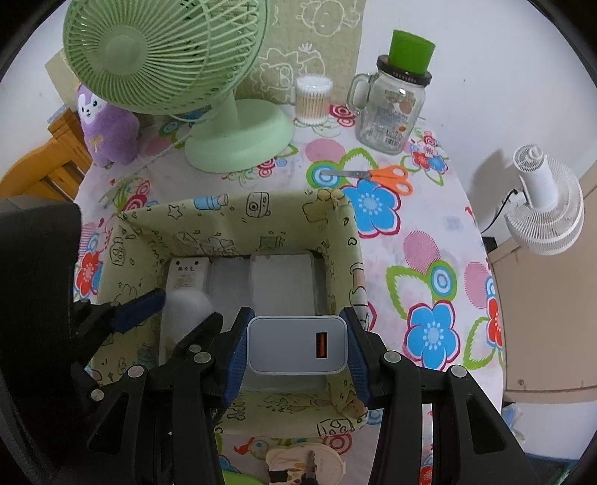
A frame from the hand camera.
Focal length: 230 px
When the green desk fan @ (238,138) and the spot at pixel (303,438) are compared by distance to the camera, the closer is the spot at pixel (303,438).
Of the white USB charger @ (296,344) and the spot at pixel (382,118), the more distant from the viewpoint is the spot at pixel (382,118).
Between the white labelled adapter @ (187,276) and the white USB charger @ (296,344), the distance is 6in.
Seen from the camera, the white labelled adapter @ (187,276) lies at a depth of 8in.
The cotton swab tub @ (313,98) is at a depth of 11in.
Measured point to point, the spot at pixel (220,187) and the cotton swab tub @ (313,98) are 8in apart.
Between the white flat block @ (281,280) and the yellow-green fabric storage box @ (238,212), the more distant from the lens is the white flat block.
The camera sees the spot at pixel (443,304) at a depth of 9in.
